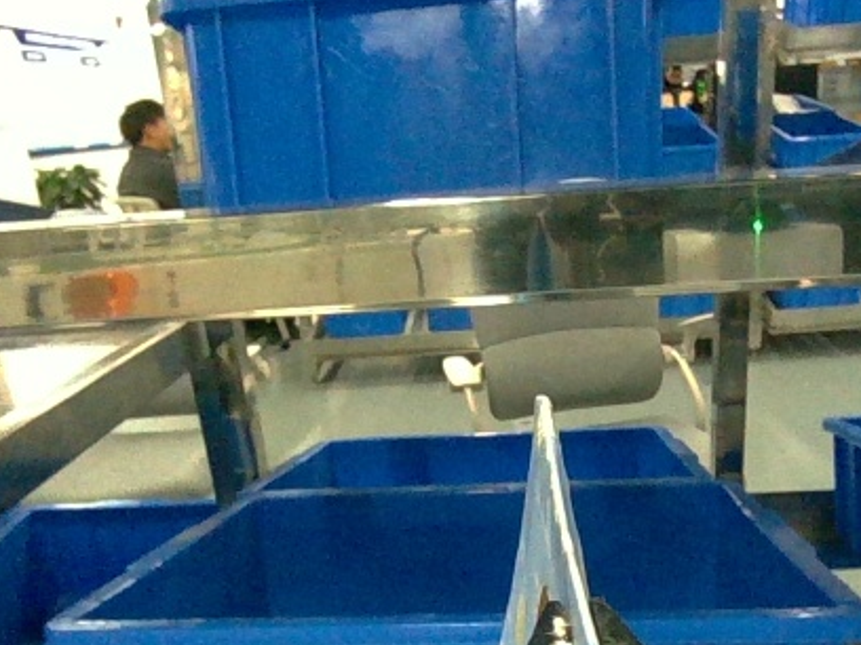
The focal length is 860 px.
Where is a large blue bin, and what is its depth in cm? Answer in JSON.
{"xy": [473, 74], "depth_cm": 57.9}
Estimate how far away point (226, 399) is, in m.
1.111
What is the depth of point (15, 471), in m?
0.706
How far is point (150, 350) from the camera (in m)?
0.947
